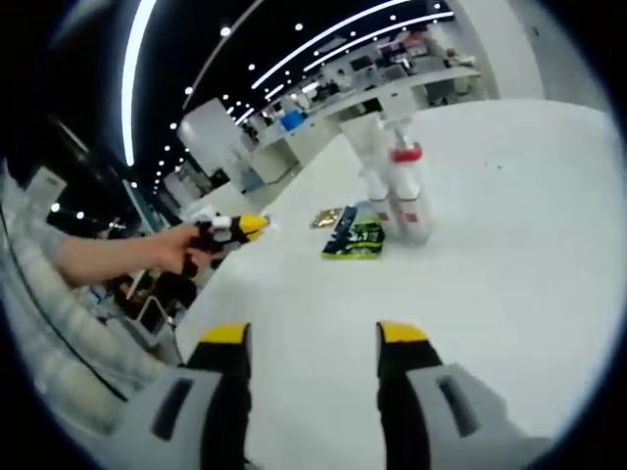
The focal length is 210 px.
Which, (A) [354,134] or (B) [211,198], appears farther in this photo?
(B) [211,198]

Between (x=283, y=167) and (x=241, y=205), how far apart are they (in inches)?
72.96

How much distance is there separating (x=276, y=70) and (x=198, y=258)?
570.9 centimetres

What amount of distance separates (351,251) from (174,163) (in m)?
5.632

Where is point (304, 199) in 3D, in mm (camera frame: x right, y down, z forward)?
(-28, -102, 606)

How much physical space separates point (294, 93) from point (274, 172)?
275.7 cm

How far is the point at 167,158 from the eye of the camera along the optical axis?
406.6cm

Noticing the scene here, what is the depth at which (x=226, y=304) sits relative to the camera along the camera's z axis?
421mm

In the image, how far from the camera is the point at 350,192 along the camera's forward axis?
0.492 meters

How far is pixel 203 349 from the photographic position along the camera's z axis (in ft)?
0.243

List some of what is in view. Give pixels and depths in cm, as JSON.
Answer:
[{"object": "gold packet", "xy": [325, 217], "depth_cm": 46.2}]

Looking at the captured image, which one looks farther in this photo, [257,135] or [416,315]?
[257,135]

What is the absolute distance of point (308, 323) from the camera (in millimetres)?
277

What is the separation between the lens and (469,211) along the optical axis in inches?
9.92

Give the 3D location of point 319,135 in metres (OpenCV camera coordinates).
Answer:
(0.082, -1.294, 2.498)

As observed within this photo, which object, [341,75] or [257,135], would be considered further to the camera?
[341,75]

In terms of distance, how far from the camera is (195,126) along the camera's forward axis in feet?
11.388

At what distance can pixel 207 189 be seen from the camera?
4718 millimetres
